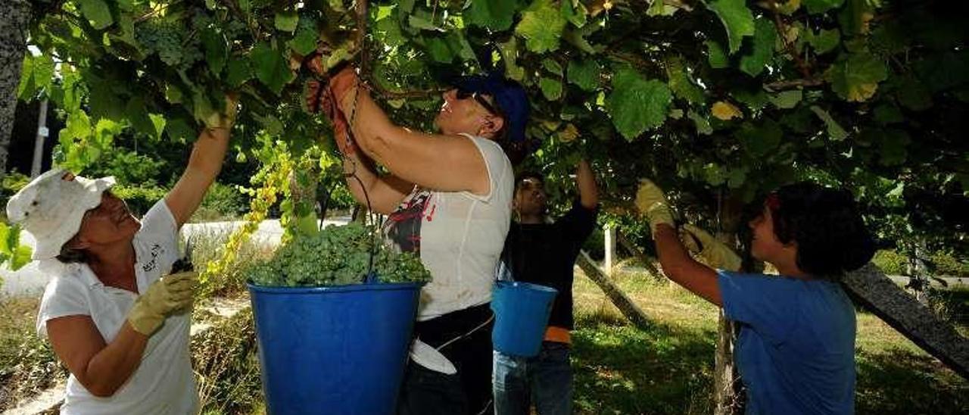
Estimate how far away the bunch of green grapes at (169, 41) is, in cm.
171.0
